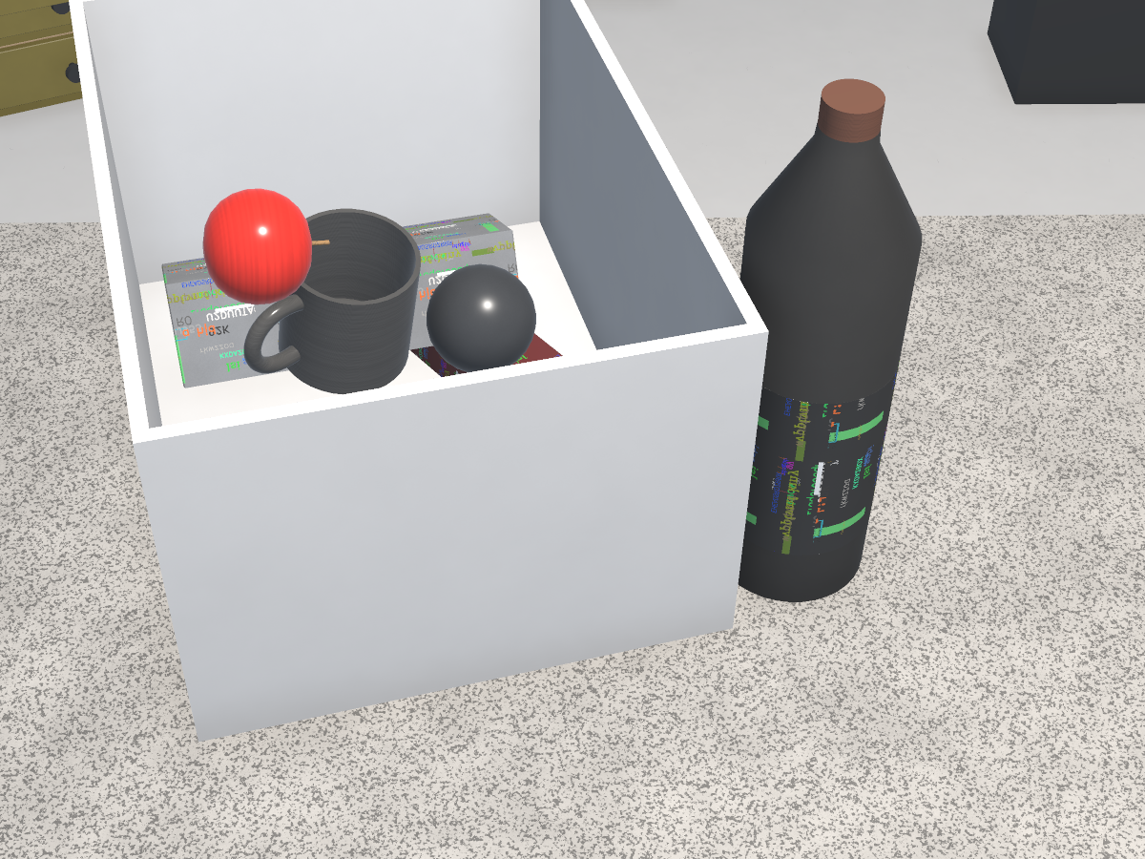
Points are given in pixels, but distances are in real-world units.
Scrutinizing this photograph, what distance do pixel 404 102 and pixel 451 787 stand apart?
0.48m

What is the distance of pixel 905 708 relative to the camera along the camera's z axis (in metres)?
0.95

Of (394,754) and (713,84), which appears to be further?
(713,84)

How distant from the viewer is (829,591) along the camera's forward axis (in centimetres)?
100.3

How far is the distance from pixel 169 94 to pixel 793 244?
0.46m

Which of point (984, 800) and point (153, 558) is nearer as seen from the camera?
point (984, 800)

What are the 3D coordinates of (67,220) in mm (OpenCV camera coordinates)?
(-671, -277, 2318)

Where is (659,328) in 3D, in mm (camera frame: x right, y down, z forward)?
(50, -57, 993)

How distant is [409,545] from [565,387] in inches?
4.65

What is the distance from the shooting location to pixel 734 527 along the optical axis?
3.041 feet

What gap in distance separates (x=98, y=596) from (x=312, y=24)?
0.38 metres

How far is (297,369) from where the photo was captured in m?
1.03

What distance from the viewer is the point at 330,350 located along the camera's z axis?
100.6 centimetres

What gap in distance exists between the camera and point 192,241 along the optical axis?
3.887 feet

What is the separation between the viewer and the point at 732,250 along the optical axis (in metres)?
1.24

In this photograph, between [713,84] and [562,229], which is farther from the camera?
[713,84]

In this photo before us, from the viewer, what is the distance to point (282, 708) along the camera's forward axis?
0.93m
